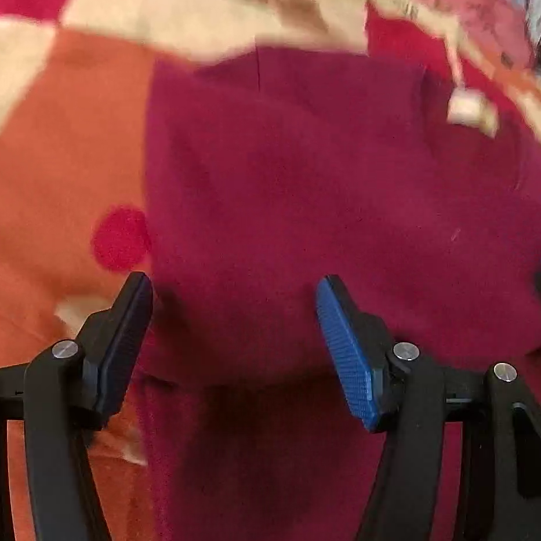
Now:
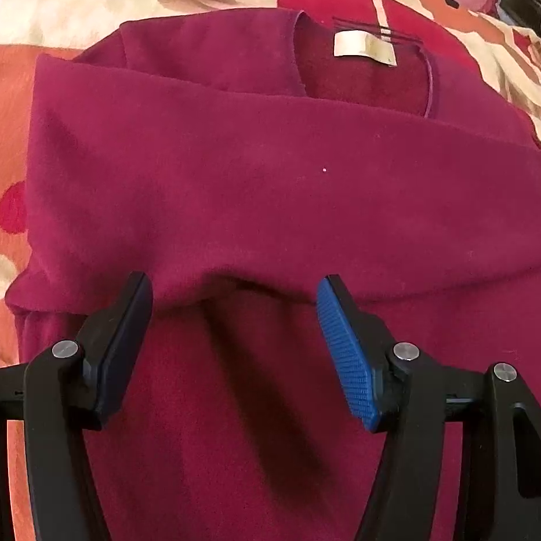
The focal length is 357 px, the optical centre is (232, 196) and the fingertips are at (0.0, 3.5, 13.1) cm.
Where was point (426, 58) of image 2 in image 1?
[517, 132]
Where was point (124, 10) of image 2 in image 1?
[249, 22]
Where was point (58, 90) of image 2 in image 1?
[186, 103]
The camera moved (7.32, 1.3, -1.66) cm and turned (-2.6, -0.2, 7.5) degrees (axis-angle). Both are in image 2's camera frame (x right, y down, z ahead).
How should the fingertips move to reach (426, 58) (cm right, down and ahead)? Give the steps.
In image 1: (517, 132)
Lens distortion: too large to triangulate
Depth ~ 22.9 cm
Right of the camera ~ 14.8 cm
Down from the camera ~ -10.5 cm
Offset = (right, down, depth) - fingertips = (14.8, -10.5, 22.9) - (0.0, 3.5, 13.1) = (14.8, -14.0, 9.8) cm
Between the fingers? no
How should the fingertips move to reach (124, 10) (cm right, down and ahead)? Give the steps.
In image 1: (249, 22)
Lens distortion: too large to triangulate
Depth ~ 22.6 cm
Right of the camera ~ -7.8 cm
Down from the camera ~ -13.6 cm
Offset = (right, down, depth) - fingertips = (-7.8, -13.6, 22.6) - (0.0, 3.5, 13.1) = (-7.8, -17.1, 9.5) cm
Between the fingers? no
